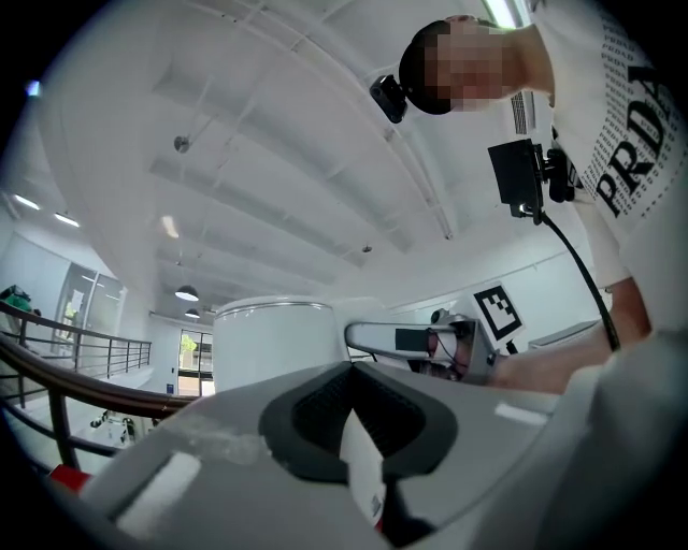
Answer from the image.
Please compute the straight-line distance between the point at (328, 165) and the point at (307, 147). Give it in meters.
0.433 meters.
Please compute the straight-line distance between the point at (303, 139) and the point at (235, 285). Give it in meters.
5.496 meters.
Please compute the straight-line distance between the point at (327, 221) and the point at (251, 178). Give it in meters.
1.795 meters.
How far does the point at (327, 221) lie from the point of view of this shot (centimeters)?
354.2 centimeters.
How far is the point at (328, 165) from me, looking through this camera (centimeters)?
227.9 centimeters.
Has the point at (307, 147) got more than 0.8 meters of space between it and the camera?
Yes.
